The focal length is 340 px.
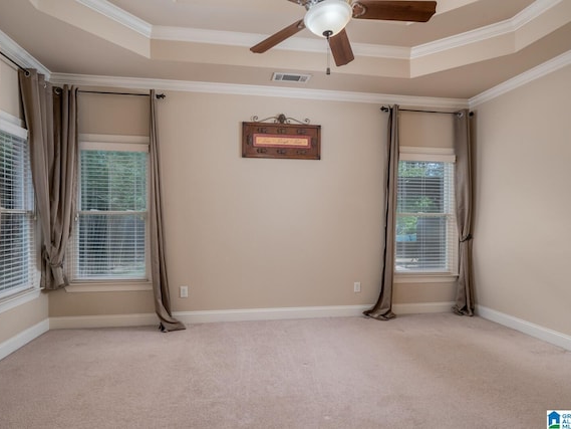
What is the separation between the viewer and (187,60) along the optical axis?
3.29m

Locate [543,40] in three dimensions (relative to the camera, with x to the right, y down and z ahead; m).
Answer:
(2.18, -1.47, 2.96)

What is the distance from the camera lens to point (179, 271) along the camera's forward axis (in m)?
3.84

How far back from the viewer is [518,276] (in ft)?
12.4

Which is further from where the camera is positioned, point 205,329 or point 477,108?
point 477,108

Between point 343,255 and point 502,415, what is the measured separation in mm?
2264

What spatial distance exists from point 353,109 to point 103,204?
314 cm

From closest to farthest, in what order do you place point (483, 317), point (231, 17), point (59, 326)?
point (231, 17) → point (59, 326) → point (483, 317)

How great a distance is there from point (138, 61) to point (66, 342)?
280 centimetres

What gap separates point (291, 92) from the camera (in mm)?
4052

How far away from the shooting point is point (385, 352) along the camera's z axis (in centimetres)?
312

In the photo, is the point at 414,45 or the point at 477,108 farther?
the point at 477,108

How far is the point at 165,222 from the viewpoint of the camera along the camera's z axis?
381 cm

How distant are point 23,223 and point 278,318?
2831 millimetres

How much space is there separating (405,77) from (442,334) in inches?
108

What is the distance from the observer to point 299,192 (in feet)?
13.5

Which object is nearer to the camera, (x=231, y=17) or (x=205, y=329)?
(x=231, y=17)

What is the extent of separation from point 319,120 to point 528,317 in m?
3.13

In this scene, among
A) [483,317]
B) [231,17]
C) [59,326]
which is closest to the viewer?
[231,17]

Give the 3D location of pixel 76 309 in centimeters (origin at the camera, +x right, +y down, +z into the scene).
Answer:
(-228, 104, 363)

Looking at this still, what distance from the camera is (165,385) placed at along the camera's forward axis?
2.45 m

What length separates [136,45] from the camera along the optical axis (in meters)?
3.10

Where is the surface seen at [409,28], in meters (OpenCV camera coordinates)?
(1.16, -1.74, 3.22)
